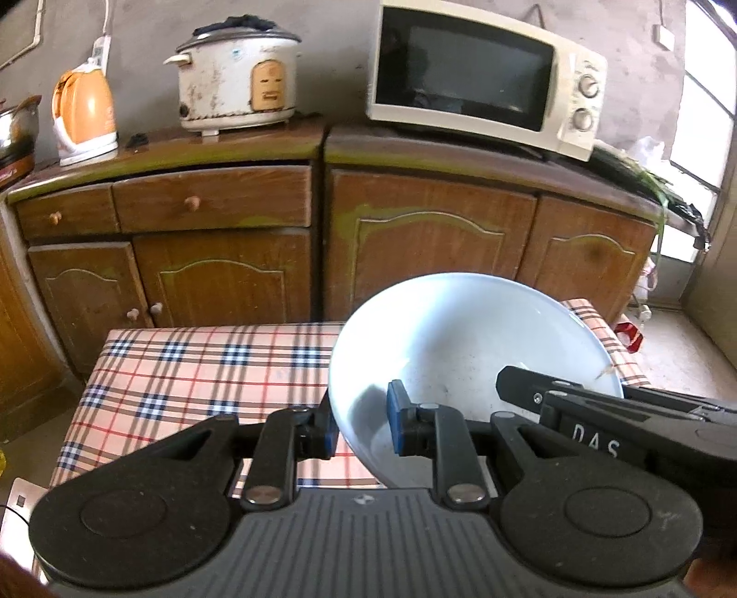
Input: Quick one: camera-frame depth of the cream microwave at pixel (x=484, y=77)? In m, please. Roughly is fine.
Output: 0.47m
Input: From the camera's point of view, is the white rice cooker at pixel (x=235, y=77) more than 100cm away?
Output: nope
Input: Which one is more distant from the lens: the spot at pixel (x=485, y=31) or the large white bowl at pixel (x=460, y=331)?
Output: the spot at pixel (x=485, y=31)
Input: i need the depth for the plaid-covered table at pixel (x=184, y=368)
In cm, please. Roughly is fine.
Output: 42cm
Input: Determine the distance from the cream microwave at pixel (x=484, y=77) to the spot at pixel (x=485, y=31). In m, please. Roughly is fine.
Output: 0.09m
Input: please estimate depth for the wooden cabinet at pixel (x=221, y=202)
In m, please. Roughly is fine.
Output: 0.50m
